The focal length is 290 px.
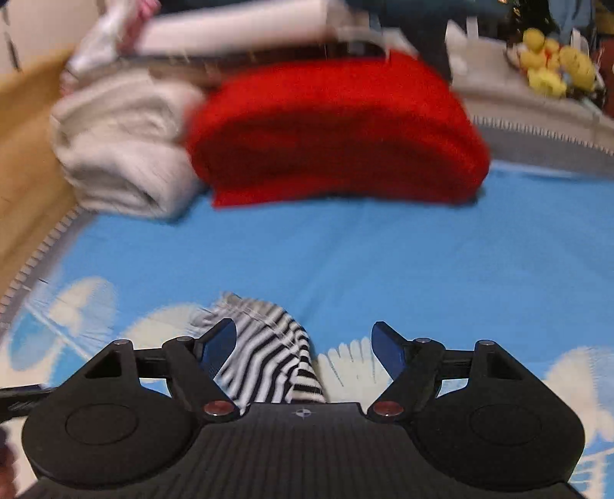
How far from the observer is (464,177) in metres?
0.469

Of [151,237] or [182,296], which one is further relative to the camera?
[151,237]

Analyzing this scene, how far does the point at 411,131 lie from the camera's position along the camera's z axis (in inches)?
17.06

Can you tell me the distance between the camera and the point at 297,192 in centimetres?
59.7

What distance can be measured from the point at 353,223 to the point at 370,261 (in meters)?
0.101

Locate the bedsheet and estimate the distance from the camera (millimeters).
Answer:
[383,253], 460 millimeters

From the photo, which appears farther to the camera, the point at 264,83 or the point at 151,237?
the point at 151,237

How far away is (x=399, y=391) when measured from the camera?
0.065m

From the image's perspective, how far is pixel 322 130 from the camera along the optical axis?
1.553 ft

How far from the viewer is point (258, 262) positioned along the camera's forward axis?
0.494 metres

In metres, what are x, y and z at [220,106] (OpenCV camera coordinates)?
(-0.166, -0.303, 0.496)

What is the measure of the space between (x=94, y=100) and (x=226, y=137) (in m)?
0.500

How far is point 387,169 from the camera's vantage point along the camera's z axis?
0.514 m

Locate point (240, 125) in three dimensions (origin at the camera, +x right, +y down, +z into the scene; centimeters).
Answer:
(-12.2, -25.4, 49.2)

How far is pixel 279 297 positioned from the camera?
431 millimetres

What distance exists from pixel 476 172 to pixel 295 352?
0.453 m

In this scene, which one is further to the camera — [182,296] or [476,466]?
[182,296]

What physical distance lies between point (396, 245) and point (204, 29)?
25.48 inches
